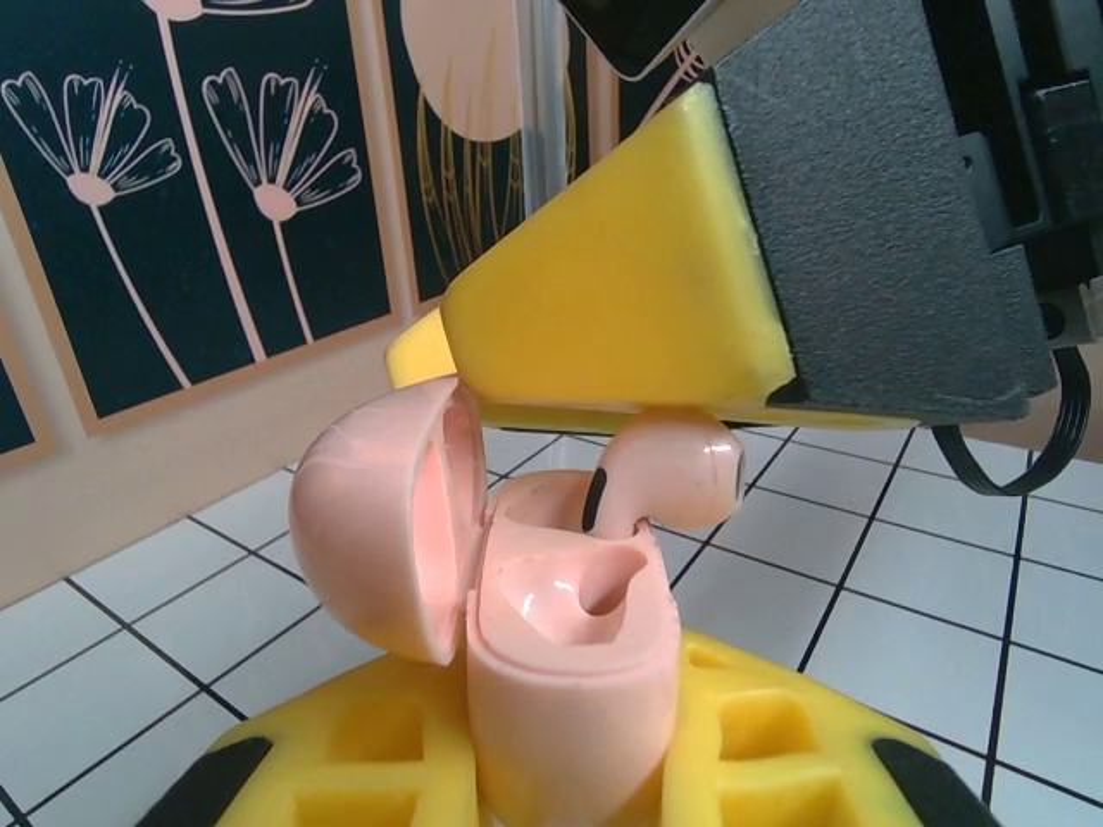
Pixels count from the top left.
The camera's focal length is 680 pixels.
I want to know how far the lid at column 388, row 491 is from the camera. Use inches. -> 2.8in
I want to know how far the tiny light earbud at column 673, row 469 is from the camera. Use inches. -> 3.2in
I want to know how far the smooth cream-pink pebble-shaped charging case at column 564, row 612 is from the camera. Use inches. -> 2.9in
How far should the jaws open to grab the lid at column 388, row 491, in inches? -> 0.9in
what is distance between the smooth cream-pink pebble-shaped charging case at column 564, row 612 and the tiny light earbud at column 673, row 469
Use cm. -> 2.1cm
